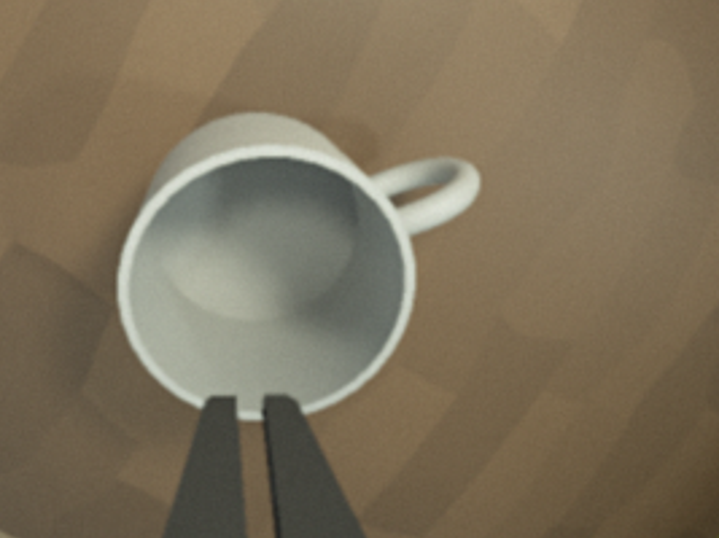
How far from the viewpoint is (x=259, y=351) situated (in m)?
0.253

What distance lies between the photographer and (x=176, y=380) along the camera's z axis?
0.204 m

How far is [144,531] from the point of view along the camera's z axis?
317 millimetres

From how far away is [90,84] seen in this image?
23.4 cm

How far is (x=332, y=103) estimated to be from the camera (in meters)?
0.258

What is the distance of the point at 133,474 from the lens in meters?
0.302

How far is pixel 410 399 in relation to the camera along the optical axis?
0.316 m
